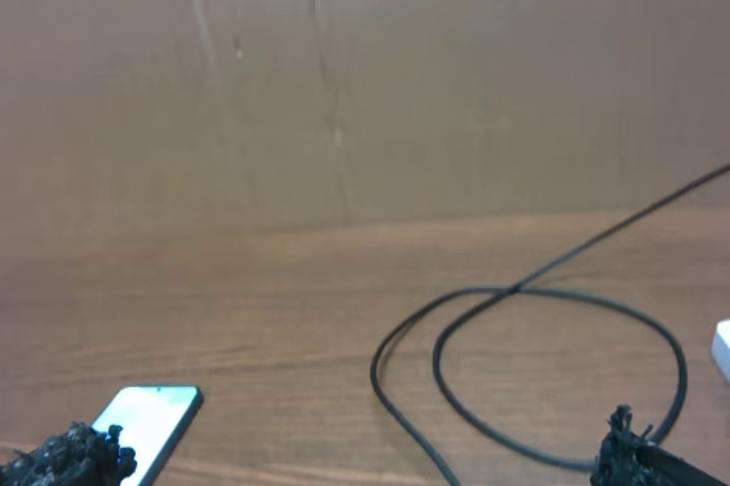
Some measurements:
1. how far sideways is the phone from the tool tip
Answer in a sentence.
The sideways correction needed to align the end effector with the phone is 158 millimeters left.
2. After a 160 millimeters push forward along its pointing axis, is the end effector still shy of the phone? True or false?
true
